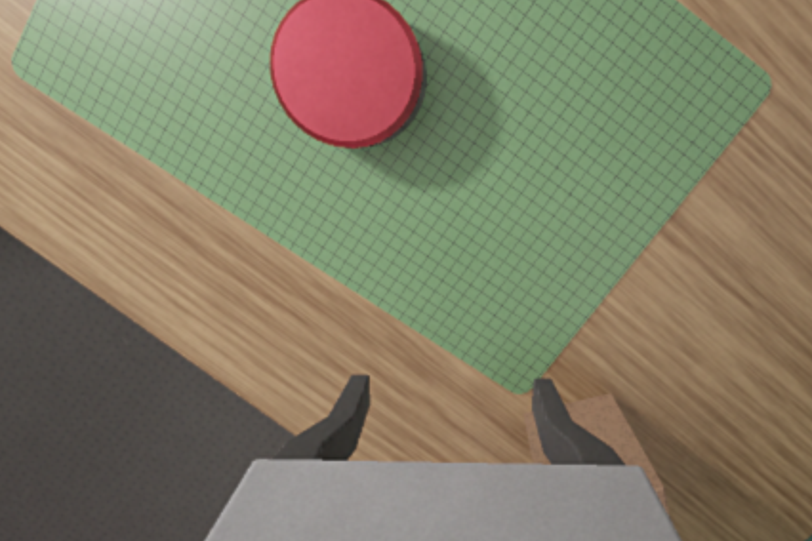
Question: The surface at [595, 202]: how far in front of the fingers, along the direction the hand points (cm)?
Answer: 13.2 cm

Question: What lateral correction lines the TCP up with the can (cm)?
Answer: Left: 5.7 cm

Question: Should the jaws be shifted right to match up with the surface at [595, 202]?
Answer: Yes

Question: Please tell me the depth of the can as seen from the camera. (Unit: cm)
Answer: 24.2 cm

